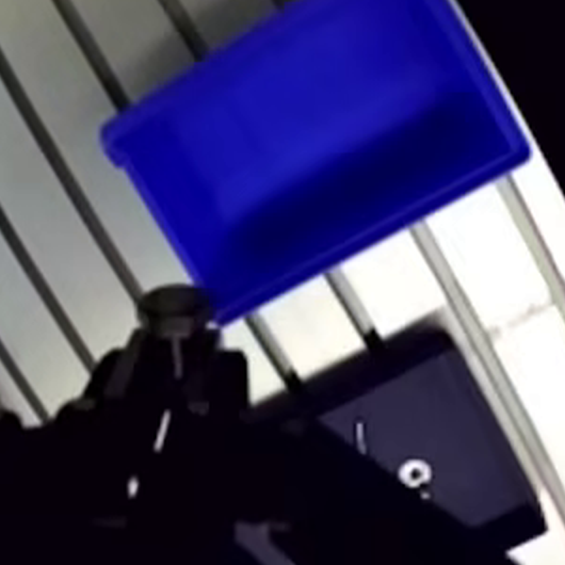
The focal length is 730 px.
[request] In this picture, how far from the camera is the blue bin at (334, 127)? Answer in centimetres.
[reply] Approximately 35.3 centimetres.
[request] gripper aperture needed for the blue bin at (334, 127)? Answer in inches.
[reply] I'd put it at 3.9 inches.
